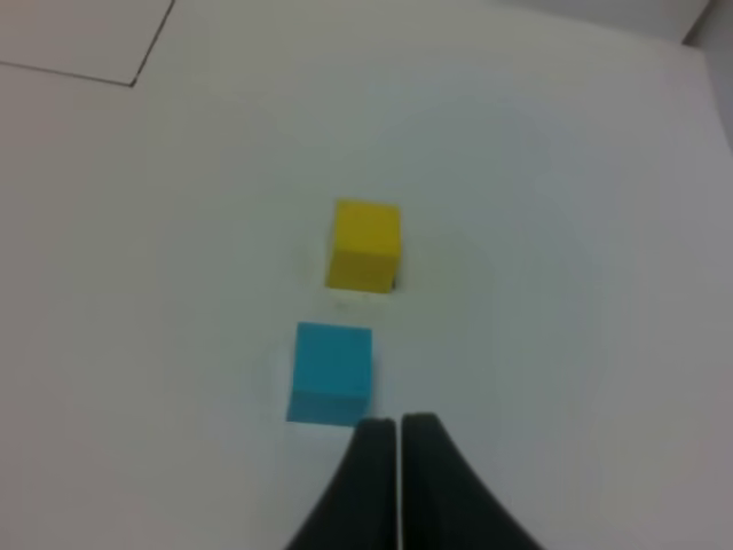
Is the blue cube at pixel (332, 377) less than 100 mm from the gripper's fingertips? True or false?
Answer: false
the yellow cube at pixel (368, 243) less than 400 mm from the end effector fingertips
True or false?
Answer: true
